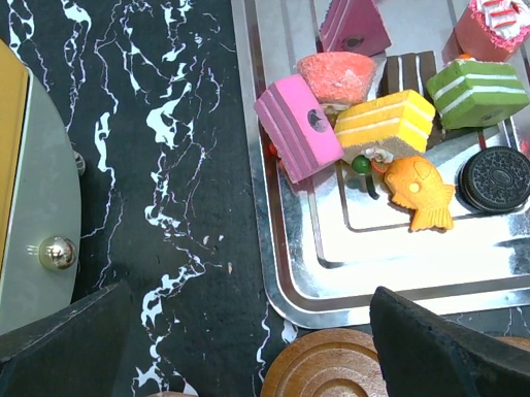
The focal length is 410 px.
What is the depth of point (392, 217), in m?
0.296
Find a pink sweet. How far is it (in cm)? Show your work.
Position in the image: (294, 121)
Edges: (274, 82), (319, 169)
Span in the image = sqrt((319 - 274)^2 + (169 - 82)^2) = 98 px
True span: about 6.5 cm
Distance from the camera = focal length * true span / span in the image = 410 * 6.5 / 98 = 27.2 cm
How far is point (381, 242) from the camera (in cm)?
29.4
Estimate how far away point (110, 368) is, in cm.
13.1
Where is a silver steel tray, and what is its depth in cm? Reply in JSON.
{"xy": [335, 242], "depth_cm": 29.8}
